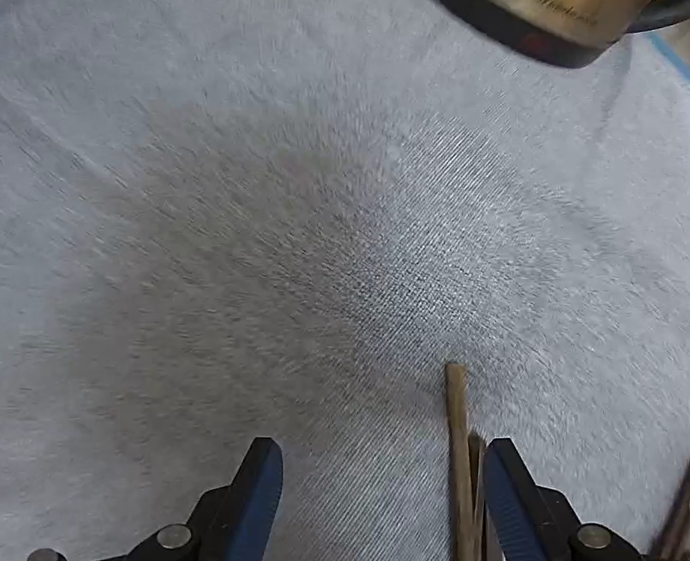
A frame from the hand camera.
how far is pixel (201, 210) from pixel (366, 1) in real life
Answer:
around 159 mm
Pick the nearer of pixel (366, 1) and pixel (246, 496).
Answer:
pixel (246, 496)
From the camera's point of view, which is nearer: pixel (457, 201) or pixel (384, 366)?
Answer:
pixel (384, 366)
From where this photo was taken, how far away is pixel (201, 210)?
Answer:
around 160 mm
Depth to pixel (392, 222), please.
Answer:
around 177 mm
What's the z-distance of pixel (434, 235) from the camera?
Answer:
around 180 mm
